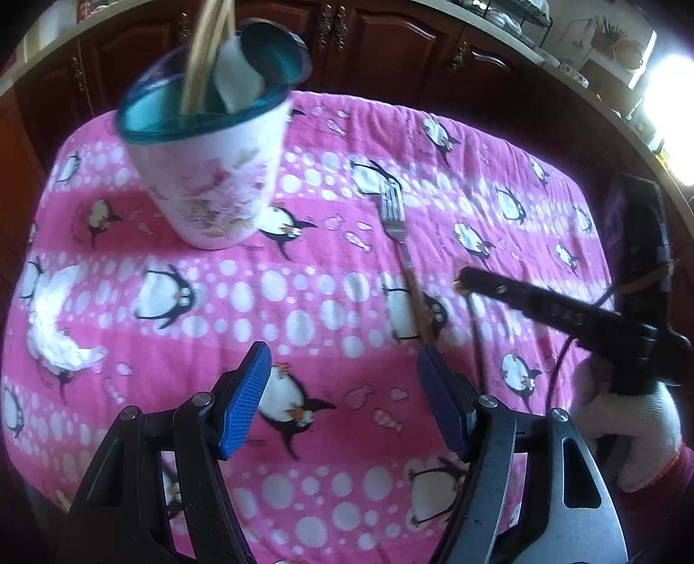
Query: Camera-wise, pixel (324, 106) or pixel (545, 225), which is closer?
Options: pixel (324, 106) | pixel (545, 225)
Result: pixel (324, 106)
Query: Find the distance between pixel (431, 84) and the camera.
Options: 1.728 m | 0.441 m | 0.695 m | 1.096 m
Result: 0.695 m
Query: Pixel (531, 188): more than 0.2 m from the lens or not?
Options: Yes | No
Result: Yes
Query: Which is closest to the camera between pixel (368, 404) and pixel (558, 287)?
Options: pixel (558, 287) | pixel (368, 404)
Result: pixel (368, 404)
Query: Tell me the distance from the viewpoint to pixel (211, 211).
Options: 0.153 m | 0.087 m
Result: 0.153 m
